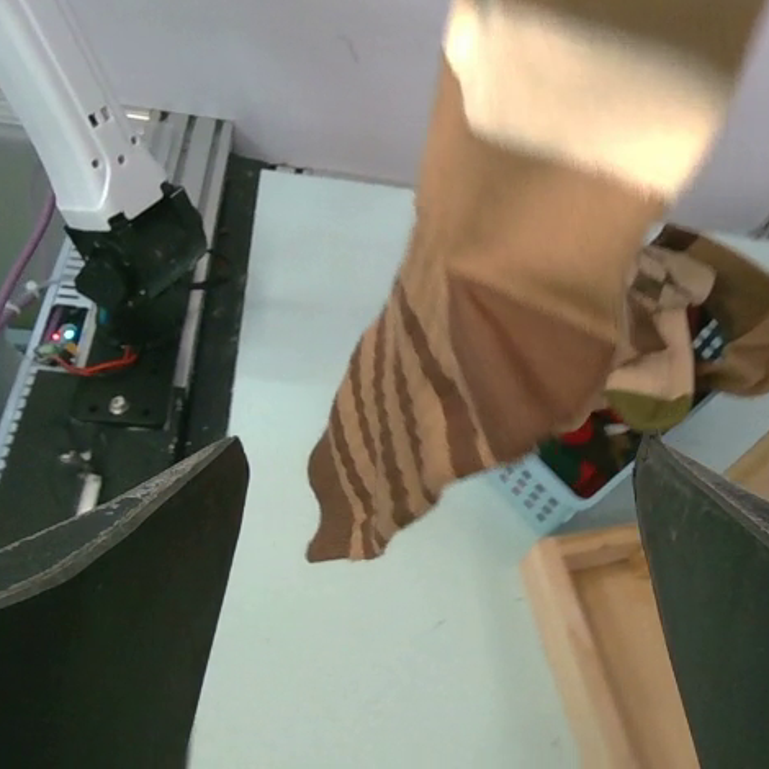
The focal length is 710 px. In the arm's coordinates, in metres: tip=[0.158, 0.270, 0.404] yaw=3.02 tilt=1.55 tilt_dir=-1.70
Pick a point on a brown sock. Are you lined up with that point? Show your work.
Brown sock: pixel (481, 364)
Going straight down, the gripper lands at: (295, 764)
Error right in the picture ~ 0.007 m
Error up in the picture ~ 0.017 m
Picture right, in the arm's axes = (cos(yaw), sin(yaw)) = (cos(3.02), sin(3.02)) = (-0.993, 0.121)
Picture up, in the arm's axes = (-sin(yaw), cos(yaw)) = (-0.121, -0.993)
Move = error right * picture right + error up * picture up = 0.007 * (-0.993, 0.121) + 0.017 * (-0.121, -0.993) = (-0.009, -0.016) m
New position = tip + move = (0.158, 0.270) + (-0.009, -0.016) = (0.149, 0.254) m
Length of the move = sqrt((-0.009)**2 + (-0.016)**2) = 0.018 m
Lined up (within 0.02 m)? 0.018 < 0.02, so yes
